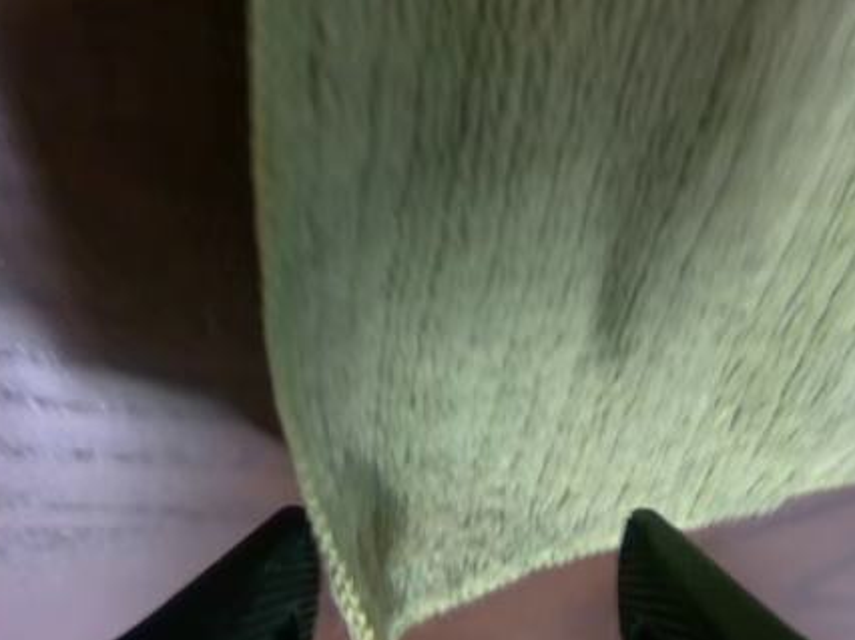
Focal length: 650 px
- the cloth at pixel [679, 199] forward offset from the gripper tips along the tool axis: 2.8 cm.
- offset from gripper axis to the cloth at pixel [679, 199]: Right: 3.4 cm; up: 4.4 cm.
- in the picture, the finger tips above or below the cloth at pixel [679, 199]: Below.
